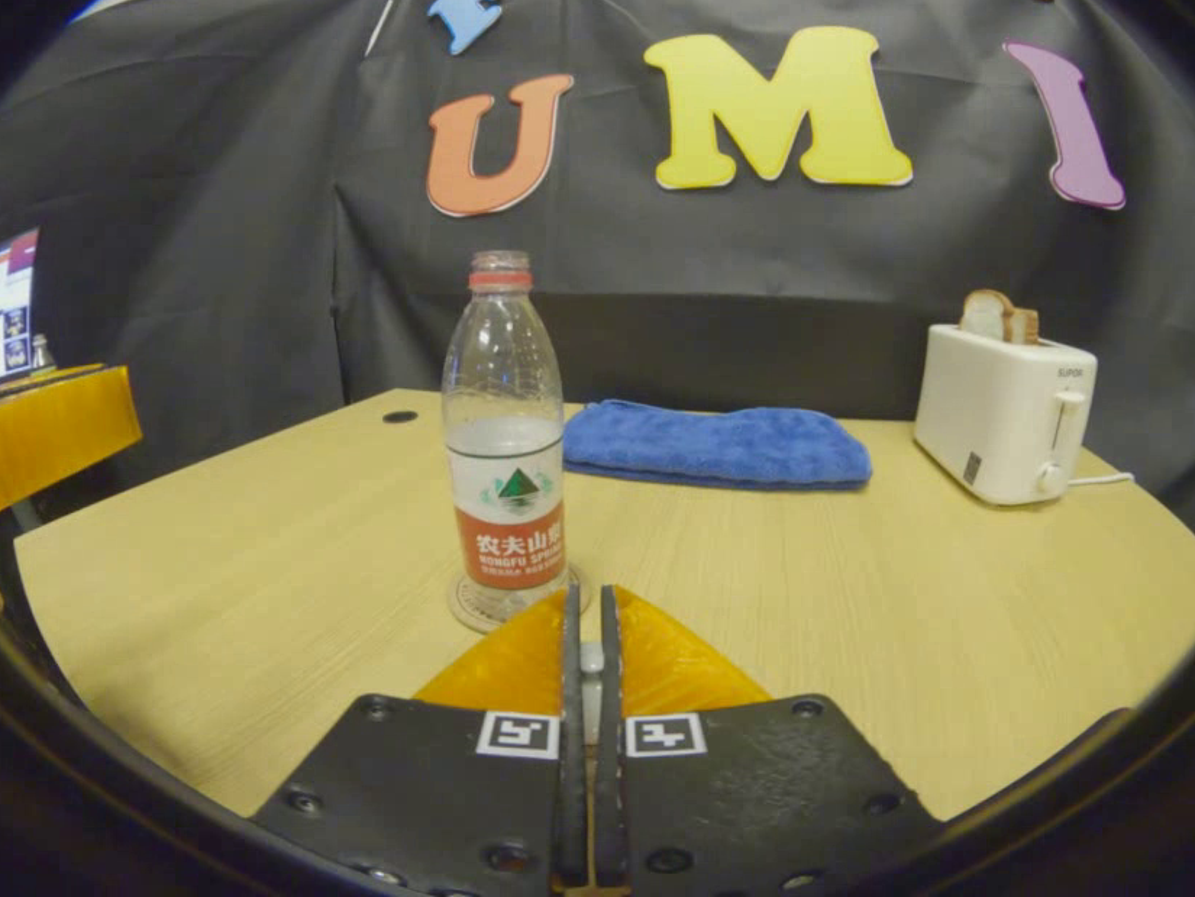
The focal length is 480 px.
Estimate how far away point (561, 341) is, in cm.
82.2
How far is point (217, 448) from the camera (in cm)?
84.2
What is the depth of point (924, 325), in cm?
52.7
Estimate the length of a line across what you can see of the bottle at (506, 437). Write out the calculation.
True size ≈ 5.6 cm
Edge pixels: (447, 441), (561, 434)
Size in pixels = √((561 - 447)² + (441 - 434)²) = 114 px
